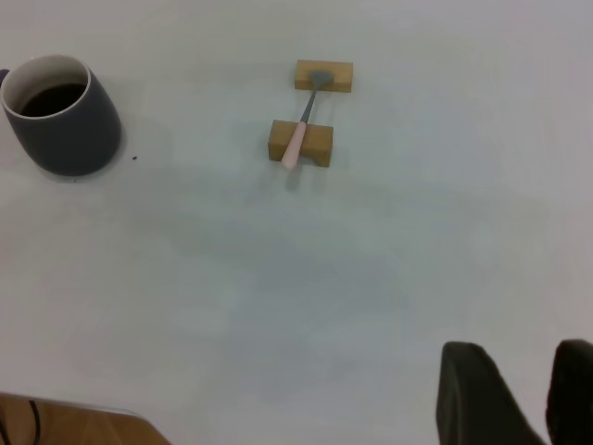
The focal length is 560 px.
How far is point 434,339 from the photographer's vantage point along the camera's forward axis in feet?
1.55

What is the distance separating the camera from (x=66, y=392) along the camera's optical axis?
1.490 feet

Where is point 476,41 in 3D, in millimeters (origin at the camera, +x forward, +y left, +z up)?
(640, -208, 210)

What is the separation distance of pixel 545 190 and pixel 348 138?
0.20m

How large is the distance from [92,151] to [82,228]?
0.07 m

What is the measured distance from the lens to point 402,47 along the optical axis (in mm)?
636

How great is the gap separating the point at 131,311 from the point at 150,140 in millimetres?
185

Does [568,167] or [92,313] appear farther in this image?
[568,167]

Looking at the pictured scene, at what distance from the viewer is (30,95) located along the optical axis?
535 millimetres

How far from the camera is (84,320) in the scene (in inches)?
19.03

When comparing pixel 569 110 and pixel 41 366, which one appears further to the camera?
pixel 569 110

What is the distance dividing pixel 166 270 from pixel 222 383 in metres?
0.12

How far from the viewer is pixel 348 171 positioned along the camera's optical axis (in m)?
0.56

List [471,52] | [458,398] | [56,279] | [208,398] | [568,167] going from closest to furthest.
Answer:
[458,398] → [208,398] → [56,279] → [568,167] → [471,52]

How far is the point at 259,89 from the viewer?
60.8 centimetres

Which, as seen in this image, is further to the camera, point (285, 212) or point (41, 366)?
point (285, 212)

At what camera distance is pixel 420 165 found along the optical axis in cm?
55.8

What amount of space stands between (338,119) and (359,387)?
0.907 ft

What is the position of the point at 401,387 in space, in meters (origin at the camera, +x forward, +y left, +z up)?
(0.454, -0.088, -0.128)

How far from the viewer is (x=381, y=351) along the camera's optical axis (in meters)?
0.47

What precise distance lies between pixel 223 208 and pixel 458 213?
221 mm

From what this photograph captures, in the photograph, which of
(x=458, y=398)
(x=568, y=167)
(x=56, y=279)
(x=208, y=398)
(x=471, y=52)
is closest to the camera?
(x=458, y=398)

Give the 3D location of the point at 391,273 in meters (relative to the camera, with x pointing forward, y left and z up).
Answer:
(0.502, -0.089, -0.041)
